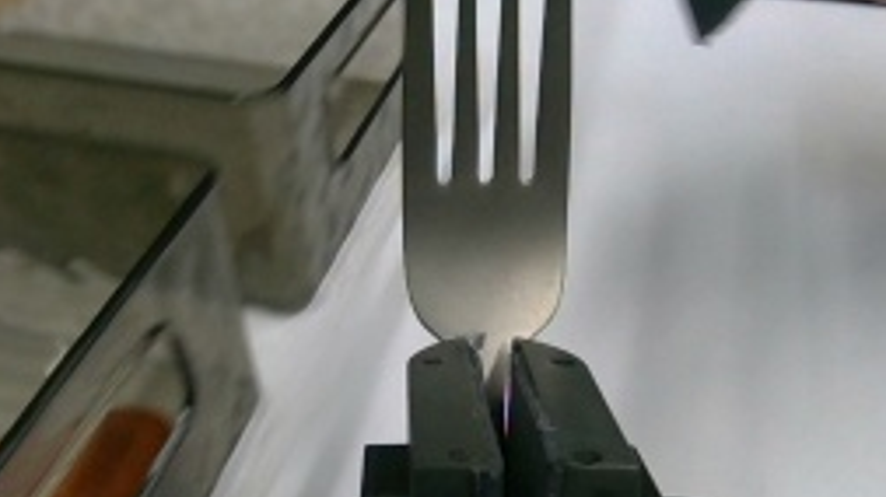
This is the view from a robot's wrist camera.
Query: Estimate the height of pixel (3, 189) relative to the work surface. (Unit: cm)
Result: 6 cm
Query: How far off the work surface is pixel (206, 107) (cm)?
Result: 7 cm
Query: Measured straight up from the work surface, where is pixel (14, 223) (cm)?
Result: 5 cm
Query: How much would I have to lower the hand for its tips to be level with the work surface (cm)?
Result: 8 cm
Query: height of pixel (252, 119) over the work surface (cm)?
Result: 7 cm
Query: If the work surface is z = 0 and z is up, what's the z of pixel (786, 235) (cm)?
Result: 0 cm
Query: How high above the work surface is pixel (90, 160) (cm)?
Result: 7 cm
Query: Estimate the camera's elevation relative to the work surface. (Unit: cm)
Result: 17 cm
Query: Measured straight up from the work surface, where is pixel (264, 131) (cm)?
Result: 6 cm
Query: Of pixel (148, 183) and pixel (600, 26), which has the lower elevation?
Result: pixel (600, 26)
